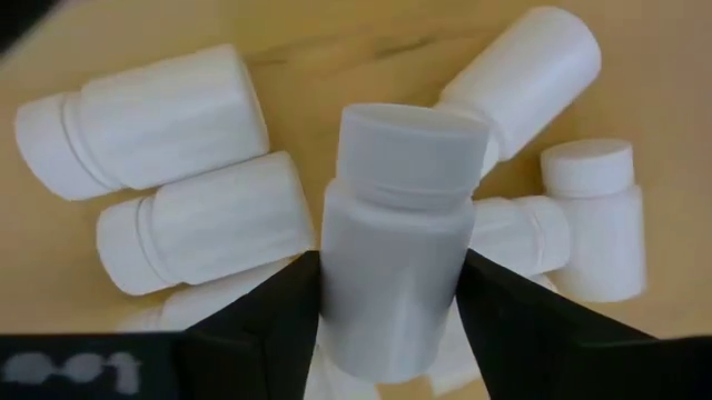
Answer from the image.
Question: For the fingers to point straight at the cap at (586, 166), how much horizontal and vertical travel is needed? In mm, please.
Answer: Approximately 88 mm to the right and 18 mm up.

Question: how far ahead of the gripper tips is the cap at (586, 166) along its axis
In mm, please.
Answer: About 55 mm along the axis.

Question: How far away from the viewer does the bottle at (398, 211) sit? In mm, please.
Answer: Close to 80 mm.

